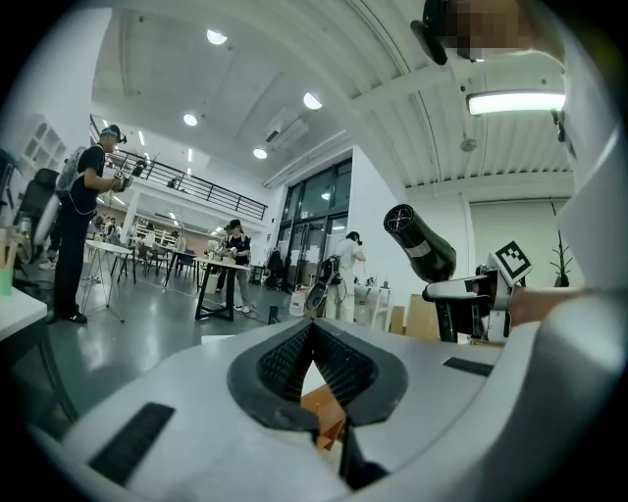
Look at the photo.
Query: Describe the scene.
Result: A wide fisheye view shows a bright indoor hall with white walls, a shiny floor and an upper level behind a railing. Several people stand around the room, some near tables. A gripper fills the foreground, and another device with a patterned square marker is on the right.
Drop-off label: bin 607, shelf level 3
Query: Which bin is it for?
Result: Bin 607
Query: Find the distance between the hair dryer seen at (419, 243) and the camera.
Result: 0.6 ft
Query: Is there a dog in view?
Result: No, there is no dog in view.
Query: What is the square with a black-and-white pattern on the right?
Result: It is a printed visual marker, like those used for tracking.
